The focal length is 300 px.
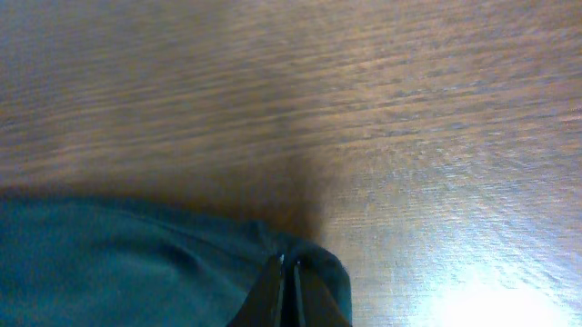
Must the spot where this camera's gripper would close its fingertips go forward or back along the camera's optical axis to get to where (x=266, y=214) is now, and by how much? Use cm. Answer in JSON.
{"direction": "forward", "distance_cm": 3.6}

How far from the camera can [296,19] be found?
0.12m

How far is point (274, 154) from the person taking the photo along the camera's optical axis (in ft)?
0.42

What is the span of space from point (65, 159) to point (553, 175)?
0.22 metres

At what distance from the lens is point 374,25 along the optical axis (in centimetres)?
11.8

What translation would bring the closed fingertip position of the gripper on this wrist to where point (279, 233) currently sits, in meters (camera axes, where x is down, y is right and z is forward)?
(-0.003, -0.004, 0.035)

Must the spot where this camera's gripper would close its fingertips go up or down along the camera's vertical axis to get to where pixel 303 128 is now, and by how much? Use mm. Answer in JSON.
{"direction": "up", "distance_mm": 49}

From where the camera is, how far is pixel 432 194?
11.6 centimetres

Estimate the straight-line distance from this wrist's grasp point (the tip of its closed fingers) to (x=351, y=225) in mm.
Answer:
40

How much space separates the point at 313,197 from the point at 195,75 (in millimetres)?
77

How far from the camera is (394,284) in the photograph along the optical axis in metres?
0.12

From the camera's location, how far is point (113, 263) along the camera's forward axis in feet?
0.49

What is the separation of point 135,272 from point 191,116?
83mm

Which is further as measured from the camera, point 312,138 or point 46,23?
point 46,23

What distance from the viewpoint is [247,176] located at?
13.2cm

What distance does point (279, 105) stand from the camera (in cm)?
12.8

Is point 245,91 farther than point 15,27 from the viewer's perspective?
No

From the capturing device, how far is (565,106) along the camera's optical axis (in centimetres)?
10.6

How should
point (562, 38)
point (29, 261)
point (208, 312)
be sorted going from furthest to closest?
point (29, 261) > point (208, 312) > point (562, 38)

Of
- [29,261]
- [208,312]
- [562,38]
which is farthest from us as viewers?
[29,261]

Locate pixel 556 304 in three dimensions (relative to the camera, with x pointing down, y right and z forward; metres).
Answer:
(0.053, 0.100, 0.109)

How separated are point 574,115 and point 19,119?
25.3cm

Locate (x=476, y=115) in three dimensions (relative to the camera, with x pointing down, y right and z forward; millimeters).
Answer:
(-18, 72, 112)

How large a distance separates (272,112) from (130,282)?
0.366ft

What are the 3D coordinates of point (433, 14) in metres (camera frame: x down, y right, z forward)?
(-0.058, 0.056, 0.113)

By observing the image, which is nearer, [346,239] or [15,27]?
[346,239]
